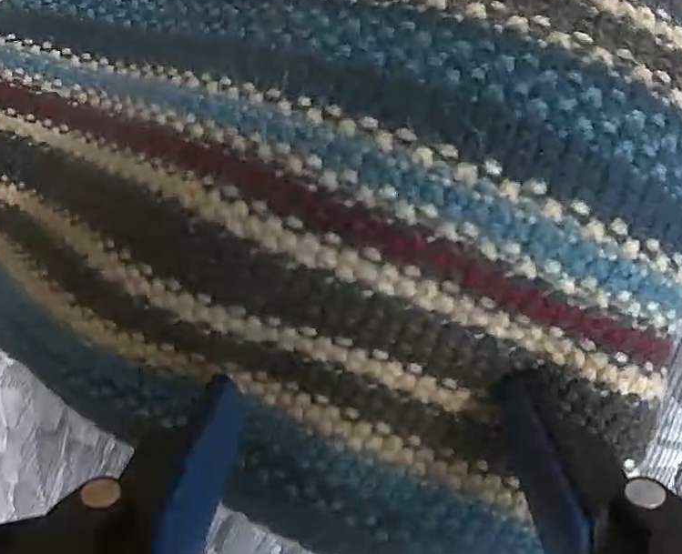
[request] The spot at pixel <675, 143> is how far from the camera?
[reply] About 96 mm from the camera.
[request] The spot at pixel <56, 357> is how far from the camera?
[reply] About 135 mm from the camera.
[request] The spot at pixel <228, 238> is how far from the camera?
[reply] About 122 mm from the camera.
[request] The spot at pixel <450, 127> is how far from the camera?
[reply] About 109 mm from the camera.
